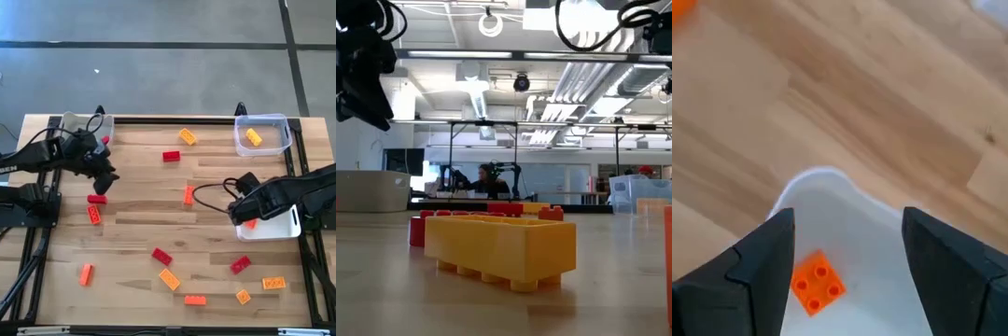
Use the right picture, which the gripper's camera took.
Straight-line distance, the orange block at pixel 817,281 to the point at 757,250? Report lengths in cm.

14.7

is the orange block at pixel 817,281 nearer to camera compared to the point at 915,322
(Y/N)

Y.

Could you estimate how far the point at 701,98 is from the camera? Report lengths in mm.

220

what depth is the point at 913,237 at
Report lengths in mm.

95

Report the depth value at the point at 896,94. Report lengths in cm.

25.2

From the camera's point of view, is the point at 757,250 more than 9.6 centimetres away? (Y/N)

N.

